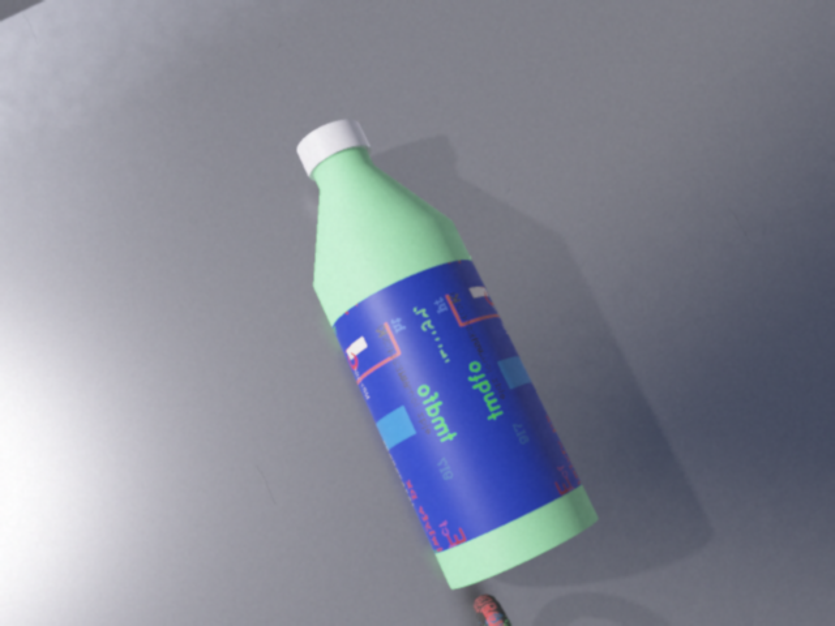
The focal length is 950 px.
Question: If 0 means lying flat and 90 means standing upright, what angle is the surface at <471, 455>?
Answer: approximately 10 deg

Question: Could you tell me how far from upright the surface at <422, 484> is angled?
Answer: approximately 35 deg

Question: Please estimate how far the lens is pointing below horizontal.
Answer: approximately 78 deg

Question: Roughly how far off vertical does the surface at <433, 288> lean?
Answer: approximately 74 deg

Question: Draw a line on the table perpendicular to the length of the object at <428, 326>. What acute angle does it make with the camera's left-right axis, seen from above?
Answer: approximately 30 deg

